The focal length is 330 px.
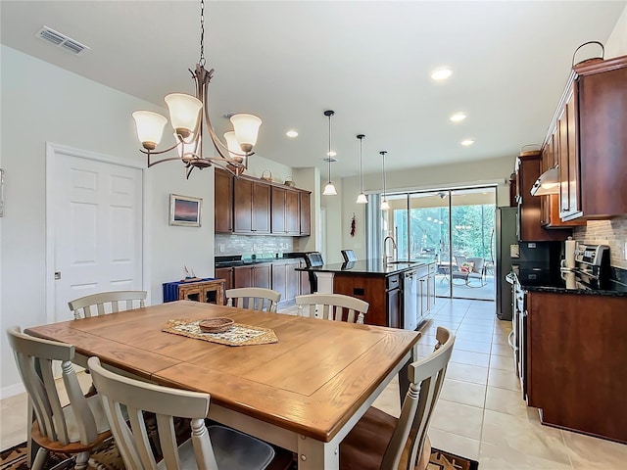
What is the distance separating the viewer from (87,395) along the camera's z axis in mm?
2061

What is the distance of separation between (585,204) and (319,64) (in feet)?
7.41

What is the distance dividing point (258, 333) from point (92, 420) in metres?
0.75

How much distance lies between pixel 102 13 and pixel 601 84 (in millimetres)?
3239

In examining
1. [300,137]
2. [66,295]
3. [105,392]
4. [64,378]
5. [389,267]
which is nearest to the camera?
[105,392]

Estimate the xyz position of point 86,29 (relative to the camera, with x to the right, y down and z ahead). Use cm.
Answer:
(-169, -153, 247)

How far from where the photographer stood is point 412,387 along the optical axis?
100 centimetres

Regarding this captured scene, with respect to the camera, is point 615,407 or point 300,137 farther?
point 300,137

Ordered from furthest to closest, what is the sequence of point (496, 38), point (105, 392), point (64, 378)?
point (496, 38) → point (64, 378) → point (105, 392)

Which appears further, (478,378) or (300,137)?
(300,137)

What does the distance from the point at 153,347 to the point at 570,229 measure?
15.0ft

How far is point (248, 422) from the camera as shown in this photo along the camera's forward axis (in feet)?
3.29

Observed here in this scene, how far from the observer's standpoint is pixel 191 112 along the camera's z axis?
1.83 meters

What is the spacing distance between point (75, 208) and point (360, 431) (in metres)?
3.27

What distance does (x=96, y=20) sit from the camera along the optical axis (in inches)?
92.7

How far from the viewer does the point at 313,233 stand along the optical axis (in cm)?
714

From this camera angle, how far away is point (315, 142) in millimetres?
5219

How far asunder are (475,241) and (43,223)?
7146 millimetres

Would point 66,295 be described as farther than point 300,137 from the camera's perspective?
No

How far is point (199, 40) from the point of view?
2.61 metres

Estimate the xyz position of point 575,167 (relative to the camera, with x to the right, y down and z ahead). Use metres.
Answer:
(1.67, -0.43, 2.12)

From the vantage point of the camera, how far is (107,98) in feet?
11.2

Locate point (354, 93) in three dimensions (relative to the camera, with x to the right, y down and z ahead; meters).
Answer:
(0.43, -1.49, 3.50)
